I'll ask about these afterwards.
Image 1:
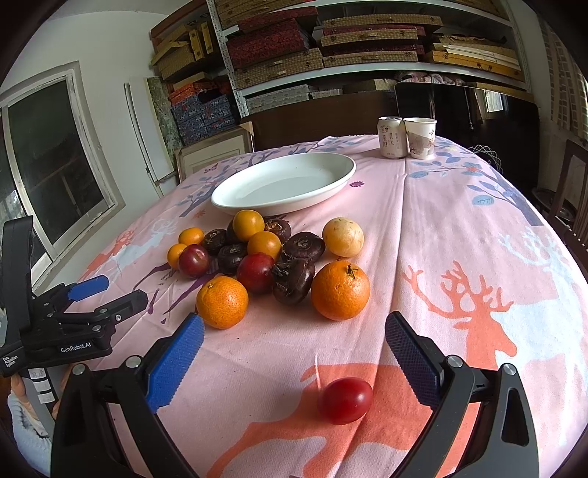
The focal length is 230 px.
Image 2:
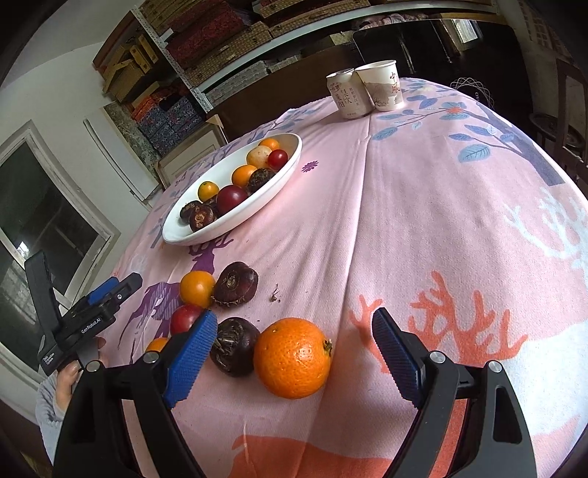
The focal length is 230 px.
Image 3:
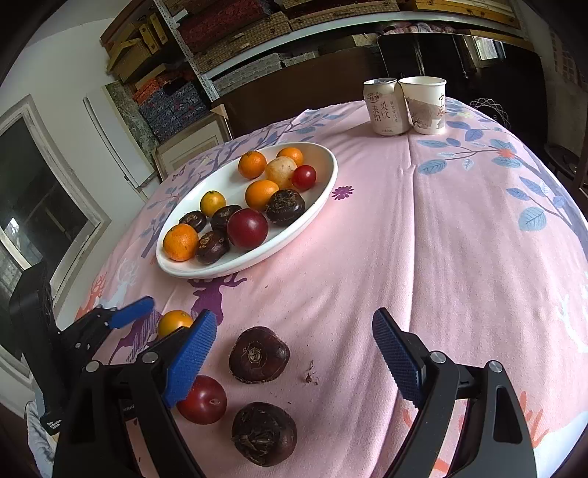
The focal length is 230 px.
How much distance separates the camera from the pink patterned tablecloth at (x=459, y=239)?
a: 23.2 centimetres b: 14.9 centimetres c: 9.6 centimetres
b
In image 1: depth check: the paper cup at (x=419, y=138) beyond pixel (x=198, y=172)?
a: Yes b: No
b
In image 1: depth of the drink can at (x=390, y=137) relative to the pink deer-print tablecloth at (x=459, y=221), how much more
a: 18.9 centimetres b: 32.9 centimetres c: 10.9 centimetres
a
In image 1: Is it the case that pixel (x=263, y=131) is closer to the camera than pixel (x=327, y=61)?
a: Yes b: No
b
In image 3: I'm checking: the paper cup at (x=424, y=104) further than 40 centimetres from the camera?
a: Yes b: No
b
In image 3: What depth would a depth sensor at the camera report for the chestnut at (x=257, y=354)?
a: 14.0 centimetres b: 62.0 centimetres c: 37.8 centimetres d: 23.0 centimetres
a
